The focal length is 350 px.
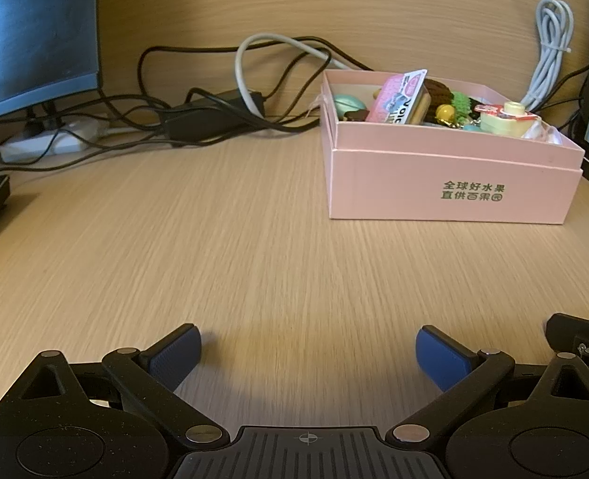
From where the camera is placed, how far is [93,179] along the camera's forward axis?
0.307 m

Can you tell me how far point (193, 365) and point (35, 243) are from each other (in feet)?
0.627

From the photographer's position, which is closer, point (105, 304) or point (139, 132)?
point (105, 304)

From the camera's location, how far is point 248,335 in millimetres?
162

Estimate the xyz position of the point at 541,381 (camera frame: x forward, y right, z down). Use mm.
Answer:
(67, 61, 35)

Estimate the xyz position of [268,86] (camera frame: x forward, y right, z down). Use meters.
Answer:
(0.398, -0.033, -0.185)

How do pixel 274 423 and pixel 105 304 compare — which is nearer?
pixel 274 423

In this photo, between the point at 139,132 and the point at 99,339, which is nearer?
the point at 99,339

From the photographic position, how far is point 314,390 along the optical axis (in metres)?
0.138

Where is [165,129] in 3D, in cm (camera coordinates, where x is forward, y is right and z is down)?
(34.7, -13.9, -11.8)

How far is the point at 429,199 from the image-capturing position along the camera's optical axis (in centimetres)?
22.2

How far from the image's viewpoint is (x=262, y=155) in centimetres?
32.9

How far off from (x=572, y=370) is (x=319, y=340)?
0.113m

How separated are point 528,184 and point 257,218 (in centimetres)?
19.7

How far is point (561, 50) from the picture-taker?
28.7 cm

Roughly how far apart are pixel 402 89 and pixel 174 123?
229 millimetres

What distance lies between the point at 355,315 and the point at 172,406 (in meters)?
0.118

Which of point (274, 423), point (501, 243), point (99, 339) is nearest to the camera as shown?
point (274, 423)

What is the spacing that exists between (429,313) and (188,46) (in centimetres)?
38.8

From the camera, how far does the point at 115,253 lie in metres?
0.215

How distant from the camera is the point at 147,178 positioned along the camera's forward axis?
0.299 meters

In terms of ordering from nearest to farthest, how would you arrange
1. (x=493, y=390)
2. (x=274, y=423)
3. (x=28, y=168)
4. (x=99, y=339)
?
(x=493, y=390) < (x=274, y=423) < (x=99, y=339) < (x=28, y=168)

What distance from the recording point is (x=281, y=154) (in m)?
0.328
